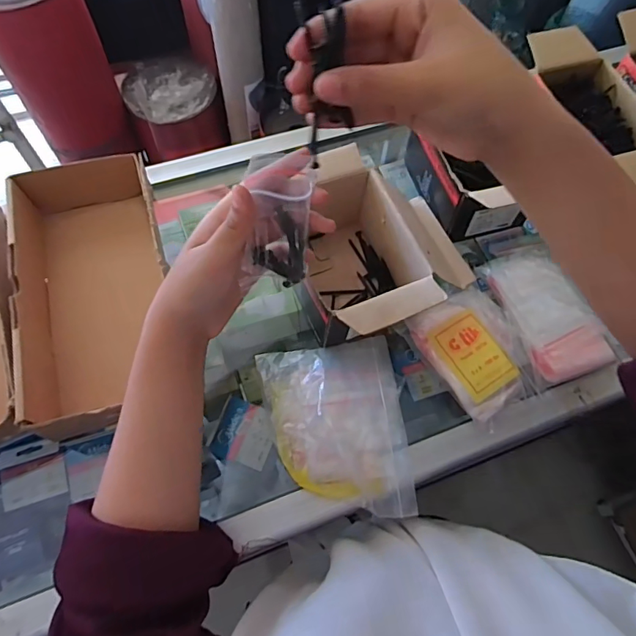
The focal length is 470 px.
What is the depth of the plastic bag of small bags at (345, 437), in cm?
38.0
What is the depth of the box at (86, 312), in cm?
41.1
